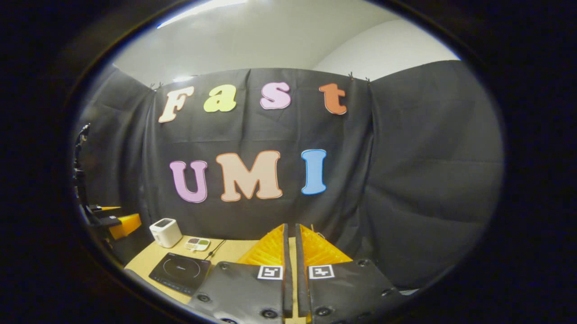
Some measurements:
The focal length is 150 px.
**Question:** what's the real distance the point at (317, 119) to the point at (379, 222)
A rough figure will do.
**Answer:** 875 millimeters

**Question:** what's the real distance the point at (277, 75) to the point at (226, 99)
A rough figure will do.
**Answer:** 401 millimeters

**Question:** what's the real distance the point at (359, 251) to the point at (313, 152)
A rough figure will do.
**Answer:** 997 millimeters

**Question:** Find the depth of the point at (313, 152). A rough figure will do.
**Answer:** 863 millimeters

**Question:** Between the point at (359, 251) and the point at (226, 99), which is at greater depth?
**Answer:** The point at (359, 251)

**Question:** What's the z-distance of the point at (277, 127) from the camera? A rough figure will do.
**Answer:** 828 millimeters

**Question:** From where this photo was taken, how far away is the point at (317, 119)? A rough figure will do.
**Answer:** 856 millimeters

